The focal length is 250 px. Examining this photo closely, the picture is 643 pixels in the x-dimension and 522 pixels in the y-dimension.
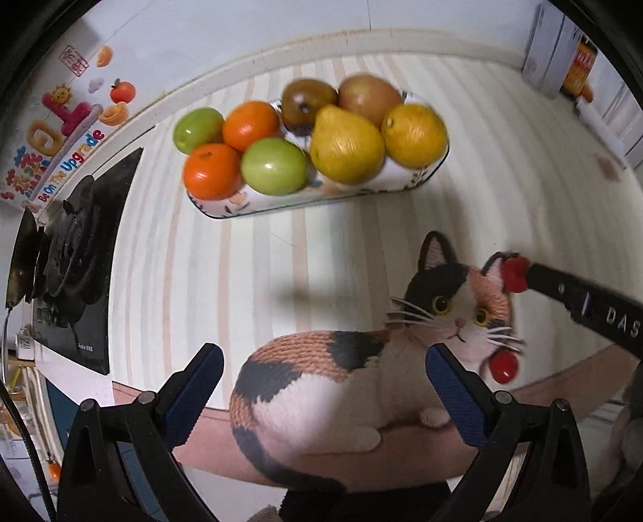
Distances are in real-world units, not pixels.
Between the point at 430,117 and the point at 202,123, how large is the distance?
0.219 m

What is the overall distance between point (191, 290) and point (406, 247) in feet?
0.703

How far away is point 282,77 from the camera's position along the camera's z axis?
0.293 metres

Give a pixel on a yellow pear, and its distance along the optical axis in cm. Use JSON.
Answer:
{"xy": [346, 149], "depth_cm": 16.7}

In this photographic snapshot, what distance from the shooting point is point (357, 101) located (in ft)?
0.580

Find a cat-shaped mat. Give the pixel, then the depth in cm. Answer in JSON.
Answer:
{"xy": [354, 361], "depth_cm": 18.8}

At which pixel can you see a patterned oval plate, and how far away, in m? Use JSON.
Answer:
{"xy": [422, 177], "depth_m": 0.184}

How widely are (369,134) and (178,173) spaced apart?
0.268 meters

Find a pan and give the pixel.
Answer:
[22,257]

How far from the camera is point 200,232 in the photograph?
24.7 cm

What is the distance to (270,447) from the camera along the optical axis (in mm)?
182

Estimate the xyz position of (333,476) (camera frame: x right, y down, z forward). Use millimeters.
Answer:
(9, 181, 165)

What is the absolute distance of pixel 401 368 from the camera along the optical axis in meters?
0.180

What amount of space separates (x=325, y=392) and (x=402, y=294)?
0.102 m

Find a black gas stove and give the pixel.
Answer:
(72, 257)

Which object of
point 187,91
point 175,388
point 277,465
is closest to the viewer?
point 175,388

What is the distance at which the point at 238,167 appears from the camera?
215mm

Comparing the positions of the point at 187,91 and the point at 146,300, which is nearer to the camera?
the point at 146,300

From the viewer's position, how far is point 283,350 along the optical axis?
0.201m

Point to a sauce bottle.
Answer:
(579, 68)

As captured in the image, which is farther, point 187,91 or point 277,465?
point 187,91

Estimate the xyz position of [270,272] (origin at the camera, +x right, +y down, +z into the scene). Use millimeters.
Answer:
(-48, -1, 219)

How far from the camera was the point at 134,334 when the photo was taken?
23.8 cm
